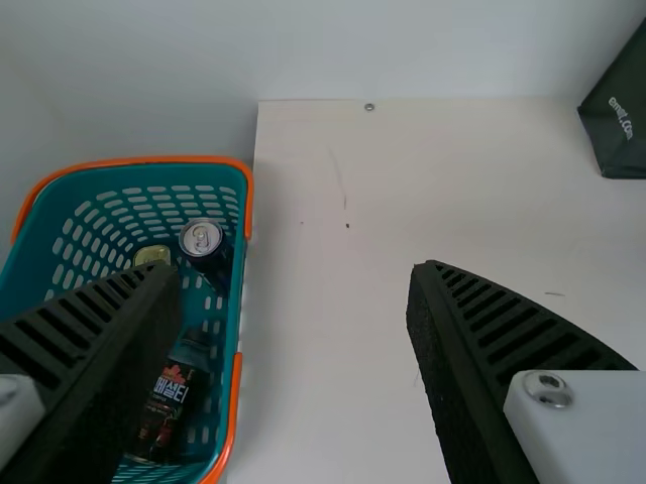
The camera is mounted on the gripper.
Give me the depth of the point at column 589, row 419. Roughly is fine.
0.06 metres
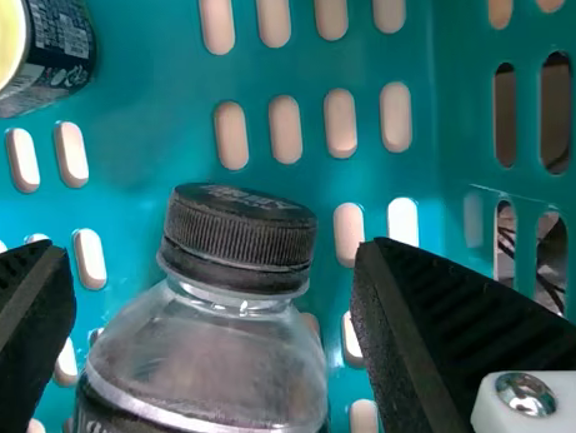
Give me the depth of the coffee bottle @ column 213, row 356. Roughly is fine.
0.11 metres
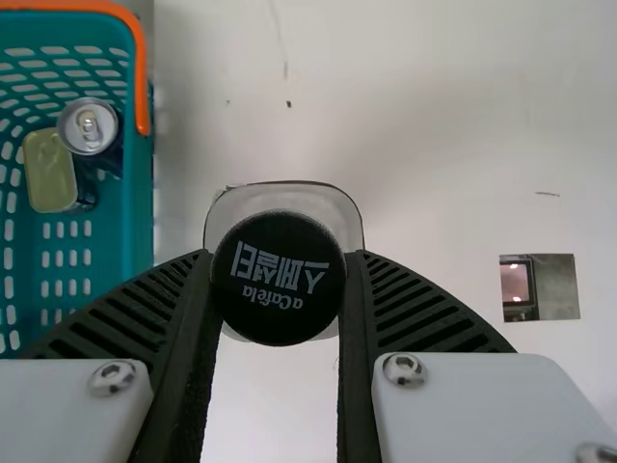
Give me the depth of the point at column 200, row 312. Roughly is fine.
0.09 metres
